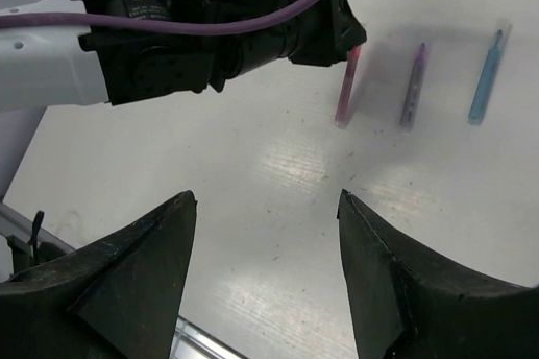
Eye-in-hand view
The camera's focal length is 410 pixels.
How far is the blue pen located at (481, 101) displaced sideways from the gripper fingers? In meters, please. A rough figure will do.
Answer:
right by 0.21 m
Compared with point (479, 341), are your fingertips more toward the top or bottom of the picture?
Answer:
top
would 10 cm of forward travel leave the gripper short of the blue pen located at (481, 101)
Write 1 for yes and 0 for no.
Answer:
1
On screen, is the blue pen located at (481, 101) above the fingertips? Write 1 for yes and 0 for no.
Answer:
1
